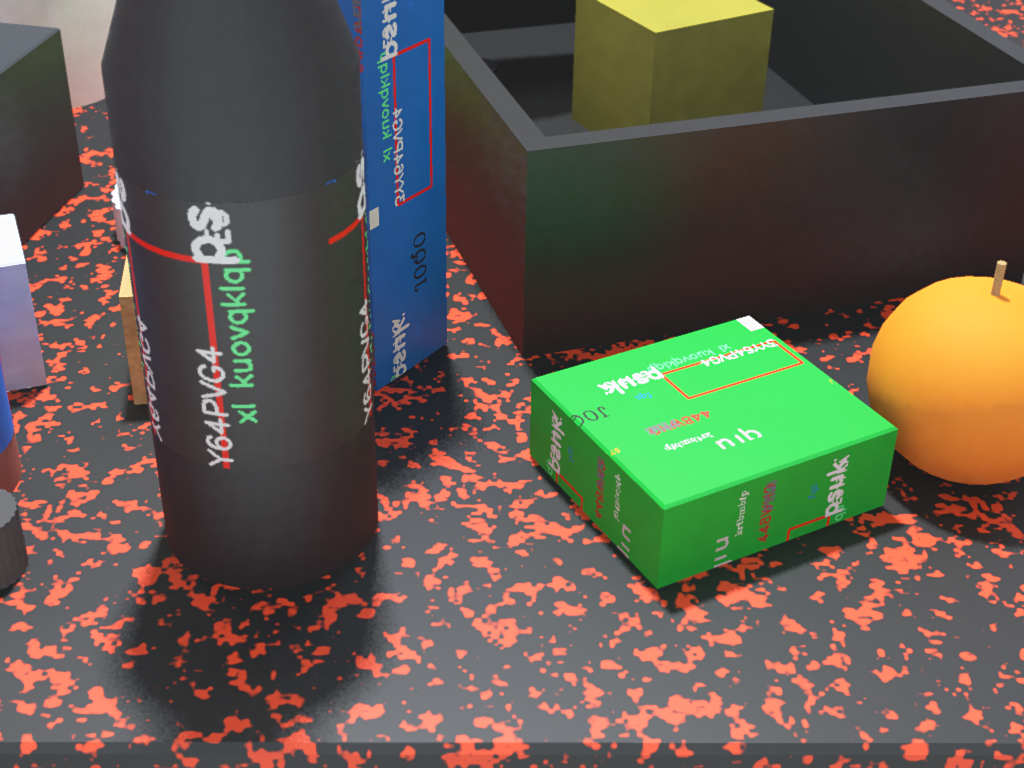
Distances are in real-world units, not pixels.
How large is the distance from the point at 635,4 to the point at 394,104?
20.9cm

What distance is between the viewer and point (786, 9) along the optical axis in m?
0.696

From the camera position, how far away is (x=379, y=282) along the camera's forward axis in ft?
1.537

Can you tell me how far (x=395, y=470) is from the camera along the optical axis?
45.3 cm

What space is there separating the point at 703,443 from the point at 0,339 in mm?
222

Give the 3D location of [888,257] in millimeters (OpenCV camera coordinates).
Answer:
(132, -44, 533)

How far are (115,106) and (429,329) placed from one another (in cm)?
17.4

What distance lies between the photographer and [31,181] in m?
0.567

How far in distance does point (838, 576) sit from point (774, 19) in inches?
14.55

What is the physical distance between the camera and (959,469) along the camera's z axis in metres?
0.431

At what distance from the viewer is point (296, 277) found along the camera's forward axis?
14.17 inches

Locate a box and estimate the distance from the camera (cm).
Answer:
[708, 447], 41.7 cm

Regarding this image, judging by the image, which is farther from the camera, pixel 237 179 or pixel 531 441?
pixel 531 441

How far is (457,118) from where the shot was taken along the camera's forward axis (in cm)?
54.0

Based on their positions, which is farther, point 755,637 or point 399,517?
point 399,517

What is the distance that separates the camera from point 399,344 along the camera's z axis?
0.489 meters

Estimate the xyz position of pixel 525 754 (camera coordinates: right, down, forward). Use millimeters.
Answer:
(3, 88, 362)

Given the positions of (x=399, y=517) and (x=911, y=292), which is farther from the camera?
(x=911, y=292)
